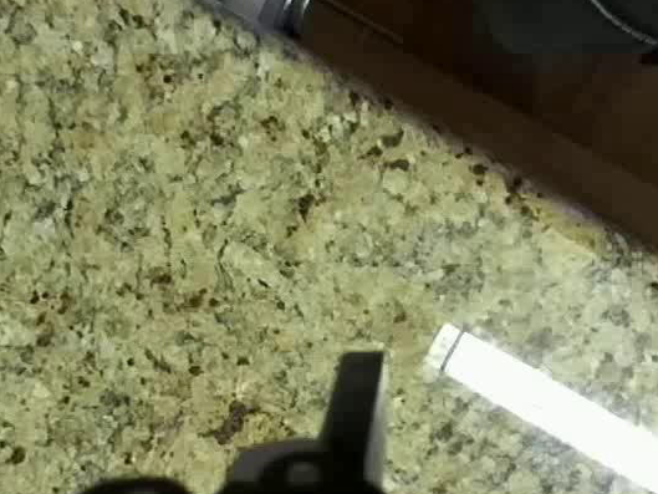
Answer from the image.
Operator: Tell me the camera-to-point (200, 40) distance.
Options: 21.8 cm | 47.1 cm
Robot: 47.1 cm
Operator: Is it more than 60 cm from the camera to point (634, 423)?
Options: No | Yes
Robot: No
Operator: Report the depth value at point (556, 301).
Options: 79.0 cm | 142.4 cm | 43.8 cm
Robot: 43.8 cm
